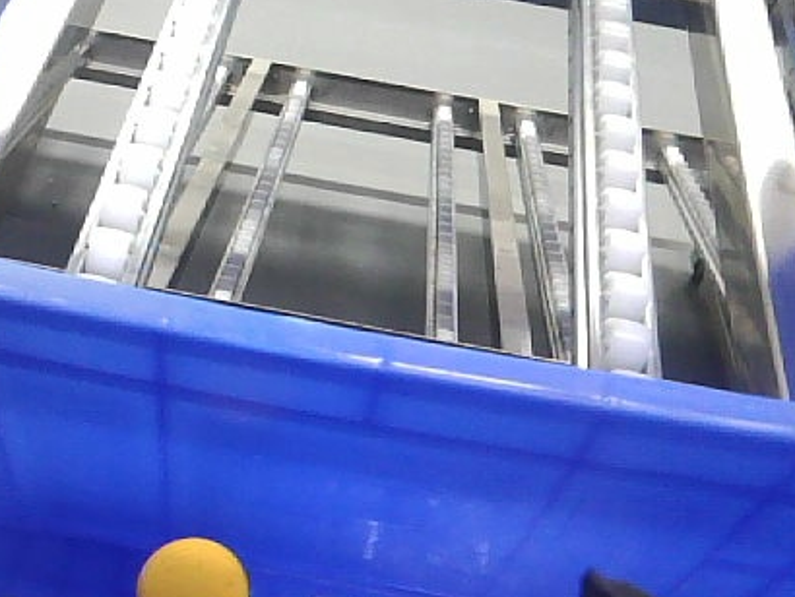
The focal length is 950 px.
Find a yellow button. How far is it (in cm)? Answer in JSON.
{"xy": [192, 584], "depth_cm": 33.2}
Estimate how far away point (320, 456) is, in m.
0.33
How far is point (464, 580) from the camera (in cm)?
39.5
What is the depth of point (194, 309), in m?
0.30
